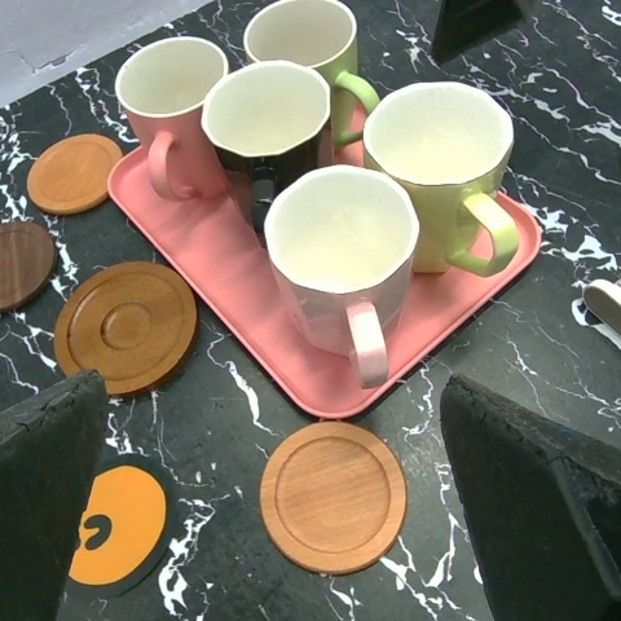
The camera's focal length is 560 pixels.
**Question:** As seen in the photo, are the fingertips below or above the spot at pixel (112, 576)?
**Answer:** above

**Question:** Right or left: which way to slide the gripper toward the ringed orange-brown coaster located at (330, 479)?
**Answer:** right

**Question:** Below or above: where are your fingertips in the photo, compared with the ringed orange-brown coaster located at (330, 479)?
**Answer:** above

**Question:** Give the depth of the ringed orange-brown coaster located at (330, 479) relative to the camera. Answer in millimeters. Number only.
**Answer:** 345

